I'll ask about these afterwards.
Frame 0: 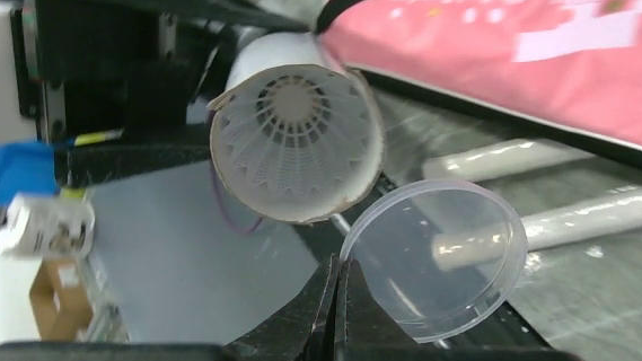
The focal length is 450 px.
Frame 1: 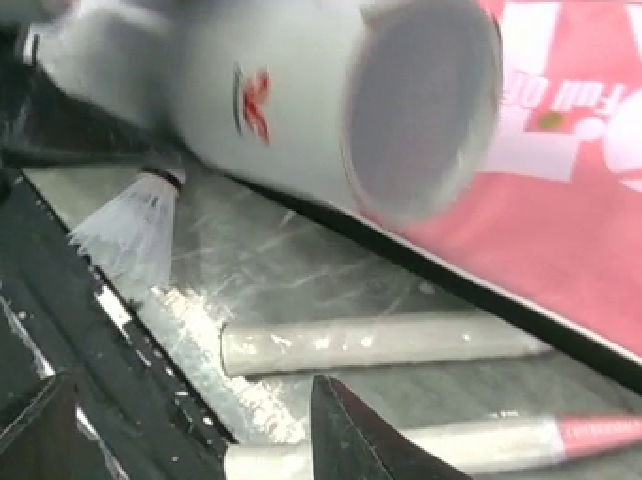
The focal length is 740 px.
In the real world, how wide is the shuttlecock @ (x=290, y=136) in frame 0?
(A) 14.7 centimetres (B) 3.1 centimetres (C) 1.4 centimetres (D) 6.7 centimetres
D
